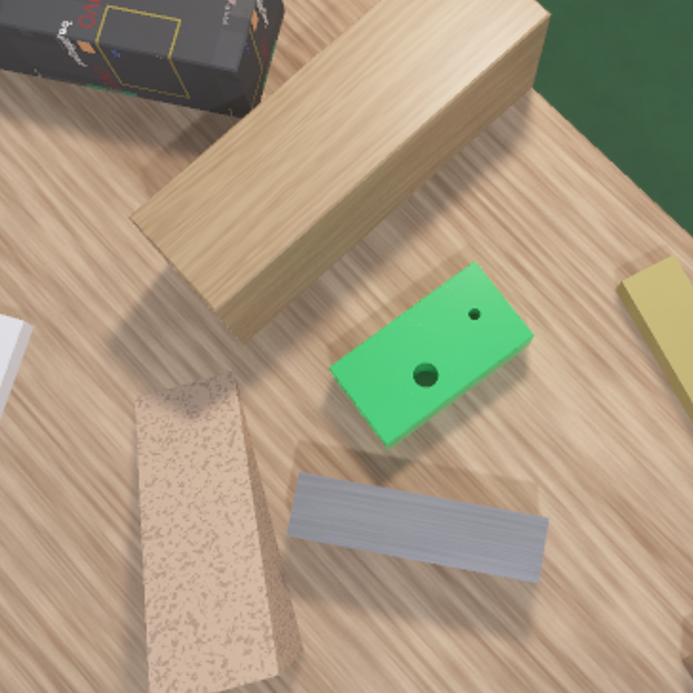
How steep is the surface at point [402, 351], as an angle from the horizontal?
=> 0 degrees
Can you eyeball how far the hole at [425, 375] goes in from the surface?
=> 0.6 in
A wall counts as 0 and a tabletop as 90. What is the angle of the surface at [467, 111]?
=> 0 degrees
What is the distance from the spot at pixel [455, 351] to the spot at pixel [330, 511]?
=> 3.0 in
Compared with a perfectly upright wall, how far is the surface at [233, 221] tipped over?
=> 90 degrees
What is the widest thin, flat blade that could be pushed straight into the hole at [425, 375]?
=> 0.4 in
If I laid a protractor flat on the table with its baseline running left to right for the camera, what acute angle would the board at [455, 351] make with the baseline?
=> 36 degrees
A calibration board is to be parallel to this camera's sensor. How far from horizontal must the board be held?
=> 14 degrees
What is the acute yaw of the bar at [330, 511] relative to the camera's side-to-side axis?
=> 11 degrees
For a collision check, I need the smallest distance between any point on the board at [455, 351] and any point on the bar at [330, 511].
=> 0.6 in
